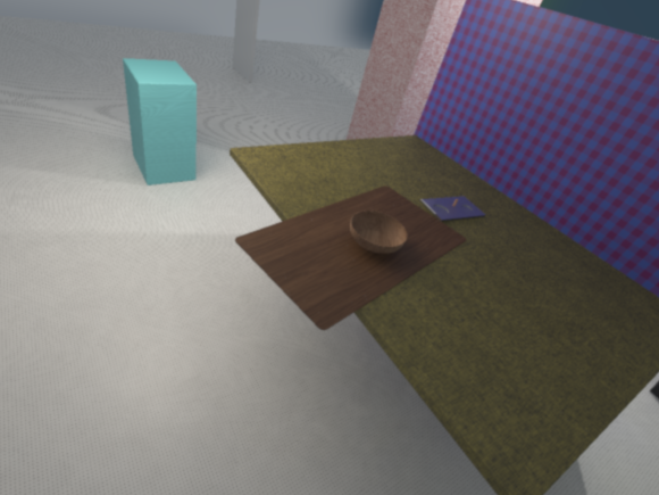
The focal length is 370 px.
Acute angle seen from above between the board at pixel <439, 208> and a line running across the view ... 25 deg
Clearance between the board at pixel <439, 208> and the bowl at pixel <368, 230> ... 0.20 m
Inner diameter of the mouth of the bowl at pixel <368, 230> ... 0.15 m
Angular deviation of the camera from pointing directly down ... 52 deg
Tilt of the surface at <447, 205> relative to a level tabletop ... 3 deg
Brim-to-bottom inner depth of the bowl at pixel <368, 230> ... 0.04 m
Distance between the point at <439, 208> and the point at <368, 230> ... 0.31 m
